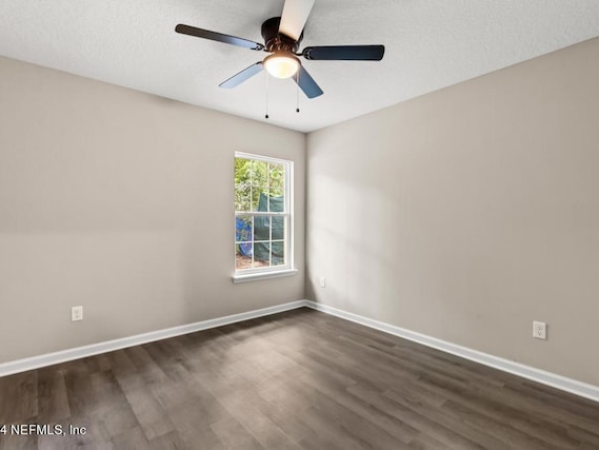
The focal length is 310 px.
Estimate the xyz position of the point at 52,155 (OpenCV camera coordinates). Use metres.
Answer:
(-2.11, -0.59, 2.66)

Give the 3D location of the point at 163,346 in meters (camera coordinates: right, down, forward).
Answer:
(-1.33, 1.18, 3.04)

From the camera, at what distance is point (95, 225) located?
9.38ft

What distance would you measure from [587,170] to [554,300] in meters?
0.99

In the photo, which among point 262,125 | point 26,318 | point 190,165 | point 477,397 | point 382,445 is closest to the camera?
point 382,445

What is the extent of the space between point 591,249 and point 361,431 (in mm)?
2038

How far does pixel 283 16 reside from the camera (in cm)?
172

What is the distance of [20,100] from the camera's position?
253 centimetres

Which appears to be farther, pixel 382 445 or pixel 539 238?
pixel 539 238

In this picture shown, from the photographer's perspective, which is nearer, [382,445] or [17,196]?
[382,445]

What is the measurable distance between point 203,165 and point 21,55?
5.48 feet

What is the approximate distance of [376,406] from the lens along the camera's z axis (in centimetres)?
206

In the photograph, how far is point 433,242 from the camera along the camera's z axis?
3061 mm

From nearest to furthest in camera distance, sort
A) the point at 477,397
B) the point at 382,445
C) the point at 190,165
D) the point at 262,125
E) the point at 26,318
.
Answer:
the point at 382,445
the point at 477,397
the point at 26,318
the point at 190,165
the point at 262,125

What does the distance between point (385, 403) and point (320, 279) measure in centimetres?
226

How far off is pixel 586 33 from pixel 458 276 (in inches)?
79.3

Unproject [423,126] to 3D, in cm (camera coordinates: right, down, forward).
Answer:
(127, -100, 314)

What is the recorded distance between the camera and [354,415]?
1959 millimetres

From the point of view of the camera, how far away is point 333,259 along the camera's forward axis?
13.5ft

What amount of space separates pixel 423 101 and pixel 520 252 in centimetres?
169

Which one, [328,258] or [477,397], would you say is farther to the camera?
[328,258]

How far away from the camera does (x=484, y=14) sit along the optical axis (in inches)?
75.8

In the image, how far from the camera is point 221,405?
207 cm
